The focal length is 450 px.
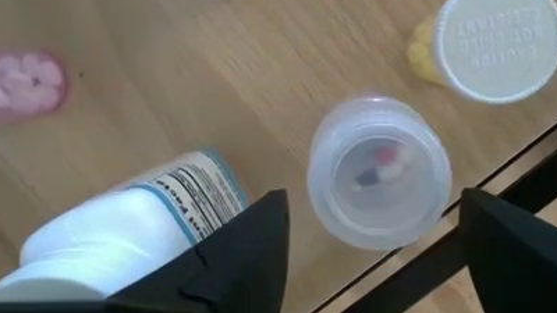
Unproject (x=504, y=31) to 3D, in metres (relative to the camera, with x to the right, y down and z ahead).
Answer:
(0.046, -0.025, 0.085)

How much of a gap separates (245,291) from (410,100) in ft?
0.331

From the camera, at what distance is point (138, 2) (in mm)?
157

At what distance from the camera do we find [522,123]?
0.147 m

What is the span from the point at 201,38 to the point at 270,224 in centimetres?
9.1

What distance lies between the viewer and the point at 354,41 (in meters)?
0.149

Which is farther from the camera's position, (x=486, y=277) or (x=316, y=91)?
(x=316, y=91)

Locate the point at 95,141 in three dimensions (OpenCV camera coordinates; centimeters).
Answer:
(-6.3, -0.6, 16.8)

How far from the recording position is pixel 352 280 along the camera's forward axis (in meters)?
0.164

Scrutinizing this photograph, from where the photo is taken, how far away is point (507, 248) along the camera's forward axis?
7.8cm

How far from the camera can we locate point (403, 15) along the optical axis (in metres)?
0.145

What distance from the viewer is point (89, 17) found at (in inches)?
6.29

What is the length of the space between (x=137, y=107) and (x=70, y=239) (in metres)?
0.076

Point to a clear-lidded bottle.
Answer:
(380,170)

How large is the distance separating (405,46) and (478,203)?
73 millimetres

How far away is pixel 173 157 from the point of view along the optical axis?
16.6cm

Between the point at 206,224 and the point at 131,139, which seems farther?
the point at 131,139
